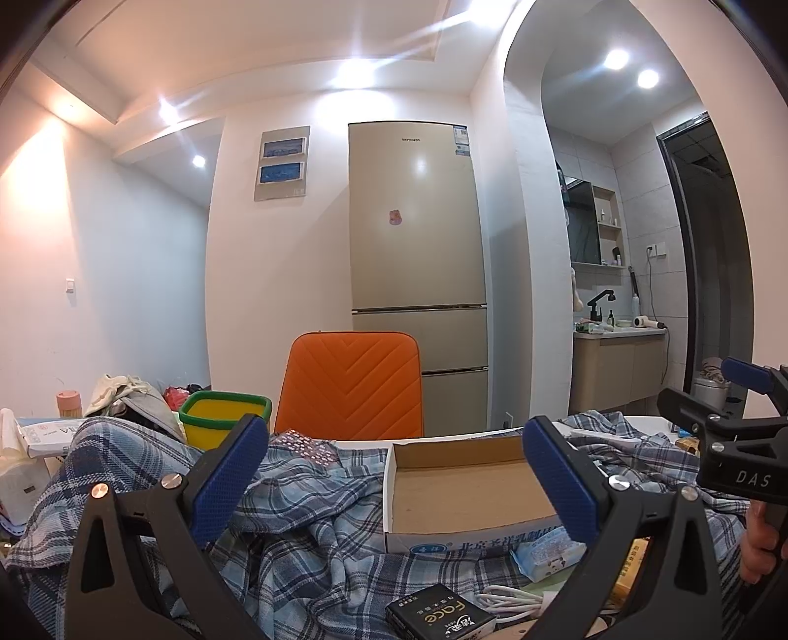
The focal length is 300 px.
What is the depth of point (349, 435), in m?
0.68
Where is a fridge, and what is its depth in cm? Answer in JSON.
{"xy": [417, 263], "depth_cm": 111.7}
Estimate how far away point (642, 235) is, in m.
1.54
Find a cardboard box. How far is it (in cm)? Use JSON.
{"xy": [449, 494], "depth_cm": 32.1}
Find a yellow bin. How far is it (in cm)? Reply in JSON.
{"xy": [203, 425], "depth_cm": 33.4}
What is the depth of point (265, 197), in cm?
154.2
